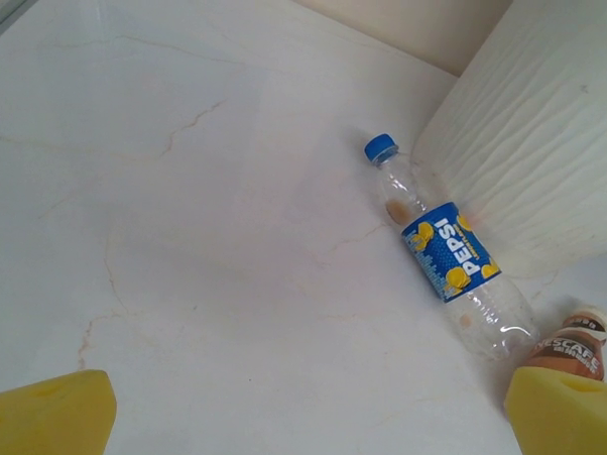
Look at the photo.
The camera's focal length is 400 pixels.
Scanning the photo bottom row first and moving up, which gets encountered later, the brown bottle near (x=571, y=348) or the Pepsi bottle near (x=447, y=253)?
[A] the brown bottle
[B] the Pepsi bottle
B
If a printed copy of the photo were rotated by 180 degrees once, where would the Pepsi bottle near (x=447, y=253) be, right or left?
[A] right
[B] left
B
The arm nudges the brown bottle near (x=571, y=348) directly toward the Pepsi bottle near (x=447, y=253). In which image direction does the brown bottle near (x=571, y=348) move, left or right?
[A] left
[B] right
A
